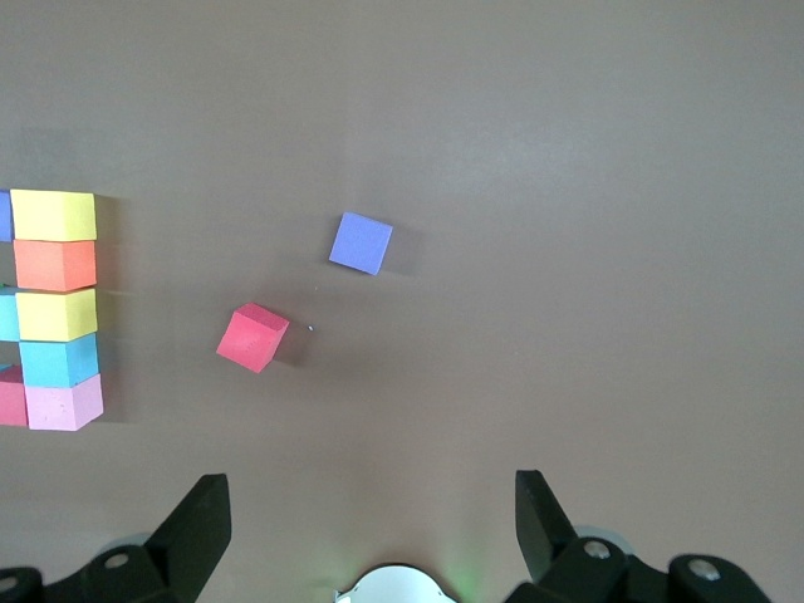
1. Which horizontal and vertical shift centers the end effector on the violet-looking cube at <361, 239>? Measure in inches.
1.5 in left, then 3.4 in up.
2. If the gripper moves 42 in in the direction it points, is it still short of the violet-looking cube at <361, 239>, or not?
No.
